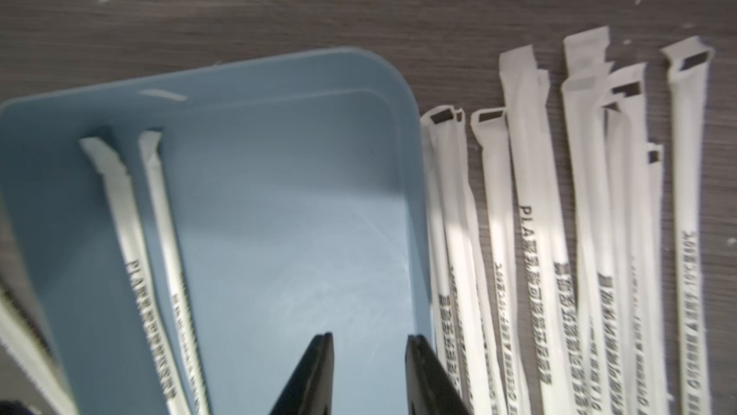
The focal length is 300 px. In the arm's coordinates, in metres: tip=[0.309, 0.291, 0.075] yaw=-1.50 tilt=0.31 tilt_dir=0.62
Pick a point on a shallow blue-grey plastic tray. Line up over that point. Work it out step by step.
Shallow blue-grey plastic tray: pixel (292, 157)
Going straight down, the gripper lands at: (399, 264)
Error right in the image ~ -0.053 m
Error up in the image ~ 0.050 m
Image right, in the arm's axes = (cos(yaw), sin(yaw)) = (cos(-1.50), sin(-1.50)) = (0.071, -0.997)
Image up, in the arm's axes = (-sin(yaw), cos(yaw)) = (0.997, 0.071)
Move = error right * image right + error up * image up = -0.053 * (0.071, -0.997) + 0.050 * (0.997, 0.071) = (0.046, 0.056) m
Target = tip + move = (0.309, 0.291) + (0.046, 0.056) = (0.355, 0.347) m
Length of the move = sqrt(0.046**2 + 0.056**2) = 0.072 m
Already lined up (within 0.02 m)? 0.072 >= 0.02, so no
